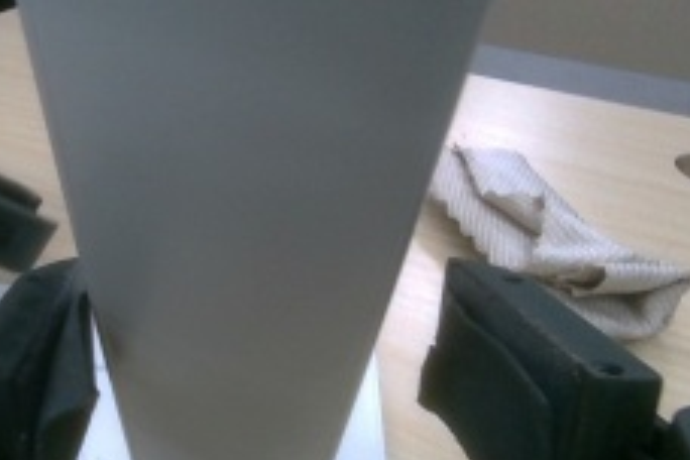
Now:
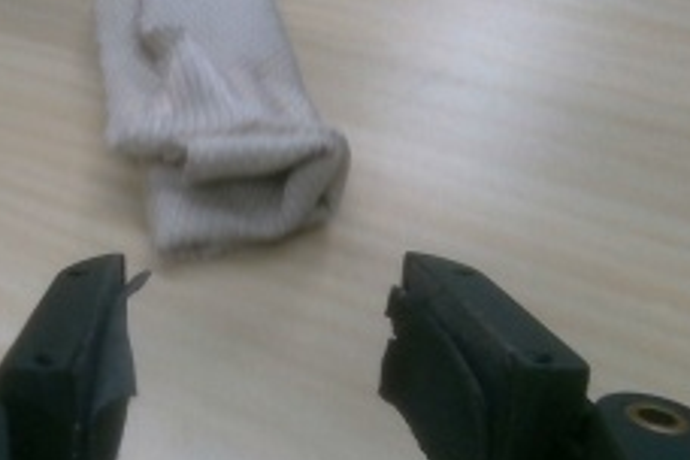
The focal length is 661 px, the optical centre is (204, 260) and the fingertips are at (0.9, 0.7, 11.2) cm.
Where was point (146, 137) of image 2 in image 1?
[556, 260]
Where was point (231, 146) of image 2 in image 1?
[632, 269]
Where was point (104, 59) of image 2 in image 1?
[458, 211]
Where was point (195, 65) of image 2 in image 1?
[561, 216]
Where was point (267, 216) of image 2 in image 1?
[636, 322]
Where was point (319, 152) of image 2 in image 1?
[685, 278]
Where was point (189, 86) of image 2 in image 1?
[564, 230]
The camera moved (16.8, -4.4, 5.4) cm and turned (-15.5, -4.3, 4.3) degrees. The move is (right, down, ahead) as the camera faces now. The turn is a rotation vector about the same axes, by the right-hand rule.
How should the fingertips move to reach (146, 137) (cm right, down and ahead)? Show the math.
Same point in image 1: (556, 260)
Lens distortion: small
With the camera's turn undone = (556, 260) rotated by (15.5, 4.3, -4.3) degrees = (632, 41)
Disparity in x = 632 - 146 = 486 px
Pixels from centre = 632 - 204 = 428 px
Depth = (focal length × move right - pixels from centre × move ahead) / disparity = (661 × 16.8 - 428 × 5.4) / 486 = (11104.8 - 2311.2) / 486 = 8793.6 / 486 = 18.1 cm
Right of the camera = (x - centre x) × depth / focal length = (146 - 204) × 18.1 / 661 = -1.6 cm
Down from the camera = (y - centre y) × depth / focal length = (137 - 260) × 18.1 / 661 = -3.4 cm
Offset = (right, down, depth) - fingertips = (-1.6, -3.4, 18.1) - (0.9, 0.7, 11.2) = (-2.5, -4.1, 6.9) cm
Would the fingertips close on that exact spot? no
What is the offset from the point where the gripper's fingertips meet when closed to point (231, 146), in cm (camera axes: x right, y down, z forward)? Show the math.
Same point in image 1: (632, 269)
Lens distortion: small
With the camera's turn undone = (632, 269) rotated by (15.5, 4.3, -4.3) degrees = (719, 44)
Disparity in x = 719 - 231 = 488 px
Pixels from centre = 719 - 204 = 515 px
Depth = (focal length × move right - pixels from centre × move ahead) / disparity = (661 × 16.8 - 515 × 5.4) / 488 = (11104.8 - 2781) / 488 = 8323.8 / 488 = 17.1 cm
Right of the camera = (x - centre x) × depth / focal length = (231 - 204) × 17.1 / 661 = 0.7 cm
Down from the camera = (y - centre y) × depth / focal length = (146 - 260) × 17.1 / 661 = -2.9 cm
Offset = (right, down, depth) - fingertips = (0.7, -2.9, 17.1) - (0.9, 0.7, 11.2) = (-0.2, -3.6, 5.9) cm
Would the fingertips close on that exact spot? no
